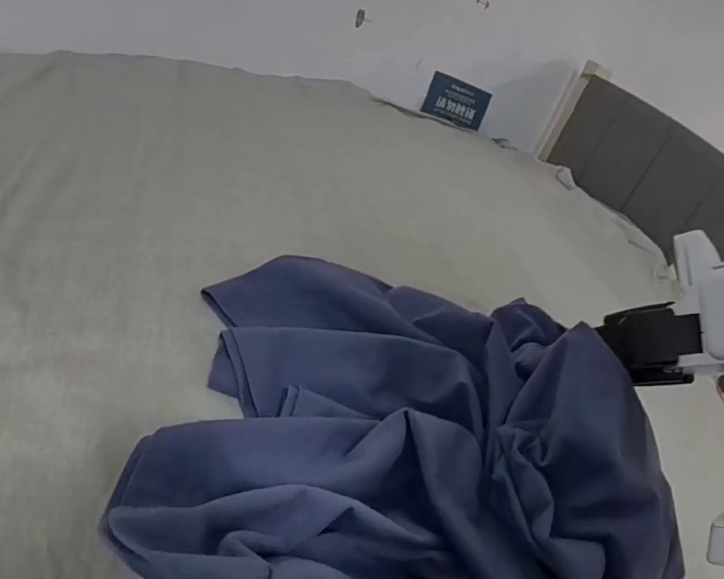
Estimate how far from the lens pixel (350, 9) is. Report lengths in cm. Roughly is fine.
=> About 98 cm
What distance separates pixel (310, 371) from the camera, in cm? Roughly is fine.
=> About 26 cm
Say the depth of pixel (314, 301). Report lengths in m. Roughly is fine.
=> About 0.31 m
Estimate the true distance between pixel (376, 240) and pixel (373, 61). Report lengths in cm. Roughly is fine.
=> About 81 cm
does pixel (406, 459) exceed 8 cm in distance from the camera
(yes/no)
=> Yes
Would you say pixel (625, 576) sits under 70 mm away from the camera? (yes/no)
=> No
